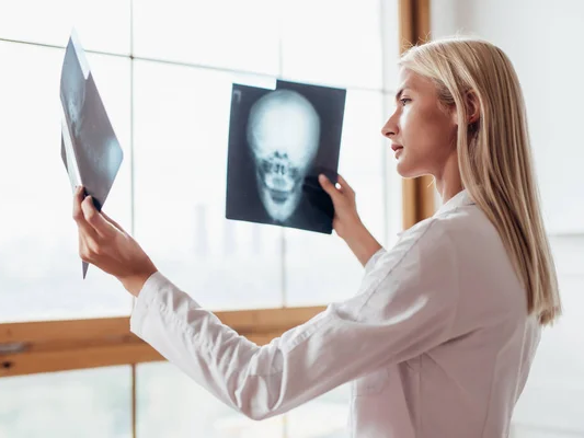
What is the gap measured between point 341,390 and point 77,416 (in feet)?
2.60

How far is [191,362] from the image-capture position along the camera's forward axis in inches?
38.0

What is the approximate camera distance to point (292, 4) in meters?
2.04

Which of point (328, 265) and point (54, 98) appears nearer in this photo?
point (54, 98)

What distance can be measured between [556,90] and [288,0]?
2.51ft

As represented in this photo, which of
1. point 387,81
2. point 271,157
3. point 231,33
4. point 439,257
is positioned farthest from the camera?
point 387,81

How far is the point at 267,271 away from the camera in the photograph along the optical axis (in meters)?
1.96

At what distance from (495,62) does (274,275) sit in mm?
1046

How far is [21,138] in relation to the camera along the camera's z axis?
155cm

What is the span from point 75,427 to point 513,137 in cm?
113

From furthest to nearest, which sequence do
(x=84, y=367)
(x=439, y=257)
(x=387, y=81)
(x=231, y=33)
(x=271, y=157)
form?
(x=387, y=81)
(x=231, y=33)
(x=84, y=367)
(x=271, y=157)
(x=439, y=257)

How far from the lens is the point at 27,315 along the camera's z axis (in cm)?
155

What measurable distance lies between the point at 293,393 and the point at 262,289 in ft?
3.34

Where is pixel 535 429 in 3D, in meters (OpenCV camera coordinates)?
(0.66, 0.58, 2.00)

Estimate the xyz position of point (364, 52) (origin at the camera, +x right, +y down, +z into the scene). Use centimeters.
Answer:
(22, -51, 222)

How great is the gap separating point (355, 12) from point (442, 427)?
1.51 metres

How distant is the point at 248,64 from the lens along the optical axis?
6.34 ft

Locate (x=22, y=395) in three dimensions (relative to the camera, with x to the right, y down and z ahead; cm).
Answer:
(-57, 37, 154)

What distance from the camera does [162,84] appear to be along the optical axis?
178 centimetres

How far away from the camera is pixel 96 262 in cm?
104

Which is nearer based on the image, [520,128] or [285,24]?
[520,128]

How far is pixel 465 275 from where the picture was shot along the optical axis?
94 centimetres

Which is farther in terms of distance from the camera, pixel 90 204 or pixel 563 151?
pixel 563 151
